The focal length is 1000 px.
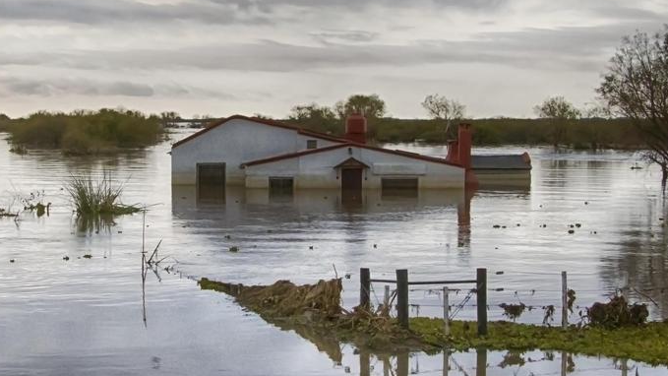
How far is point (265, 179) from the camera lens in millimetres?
72412

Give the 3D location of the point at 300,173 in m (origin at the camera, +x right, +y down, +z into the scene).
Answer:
(-2.46, -1.03, 72.79)

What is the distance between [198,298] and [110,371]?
28.4 feet

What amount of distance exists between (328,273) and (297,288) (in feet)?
22.1

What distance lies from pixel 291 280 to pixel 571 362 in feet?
41.2

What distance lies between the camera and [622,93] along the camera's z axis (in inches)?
3070

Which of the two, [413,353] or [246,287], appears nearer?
[413,353]

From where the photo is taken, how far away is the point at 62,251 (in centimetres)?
3688

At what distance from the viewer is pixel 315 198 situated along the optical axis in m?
66.7

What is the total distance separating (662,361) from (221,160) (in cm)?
5901

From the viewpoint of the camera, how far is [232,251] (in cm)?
3717

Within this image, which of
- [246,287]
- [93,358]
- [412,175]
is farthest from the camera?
[412,175]

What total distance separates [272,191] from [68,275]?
1602 inches

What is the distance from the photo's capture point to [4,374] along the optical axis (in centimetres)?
1722

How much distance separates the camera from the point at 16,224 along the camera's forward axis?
154 feet

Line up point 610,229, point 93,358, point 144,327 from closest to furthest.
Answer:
point 93,358 < point 144,327 < point 610,229

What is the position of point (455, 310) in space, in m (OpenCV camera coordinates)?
(2.93, 2.96, 24.19)

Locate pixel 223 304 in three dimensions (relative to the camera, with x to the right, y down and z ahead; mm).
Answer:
(-2814, 2979, 25234)

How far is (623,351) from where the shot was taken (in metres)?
18.8

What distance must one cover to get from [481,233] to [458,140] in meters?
35.7

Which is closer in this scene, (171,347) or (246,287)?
(171,347)

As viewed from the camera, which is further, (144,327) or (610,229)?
(610,229)

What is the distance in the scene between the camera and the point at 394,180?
74.3 m
